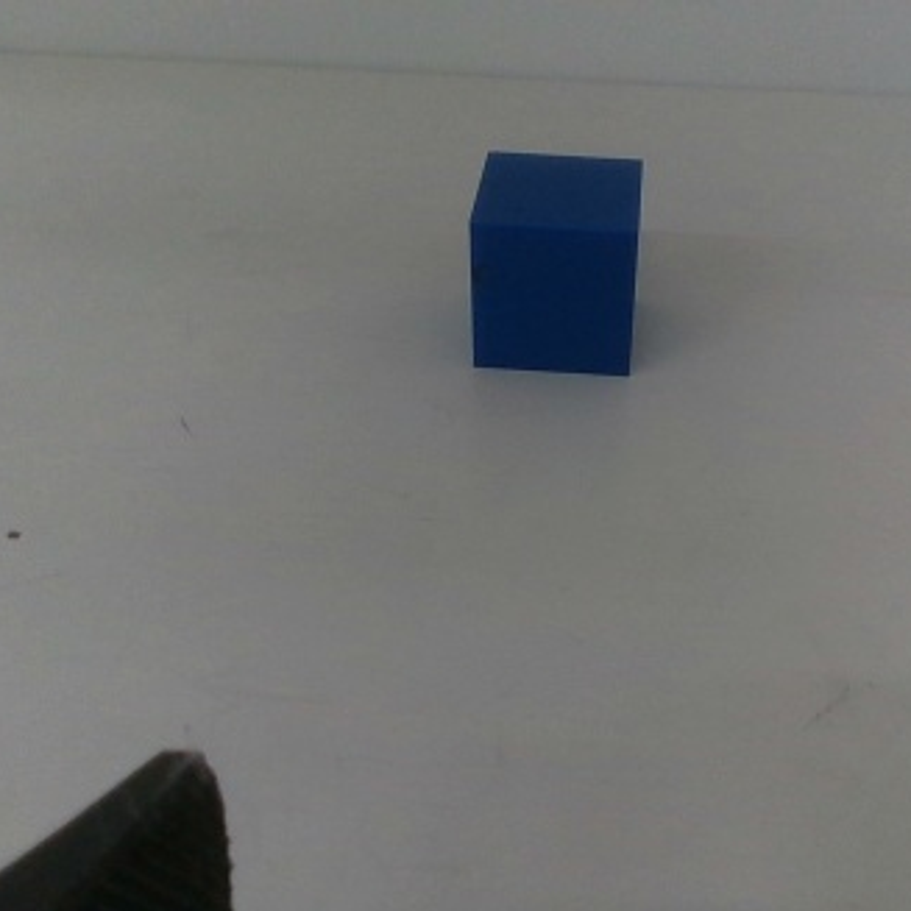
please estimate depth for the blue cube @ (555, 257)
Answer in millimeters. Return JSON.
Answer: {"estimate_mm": 384}
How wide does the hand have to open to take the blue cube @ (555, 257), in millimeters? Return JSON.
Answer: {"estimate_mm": 50}
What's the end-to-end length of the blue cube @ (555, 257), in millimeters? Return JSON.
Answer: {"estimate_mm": 72}
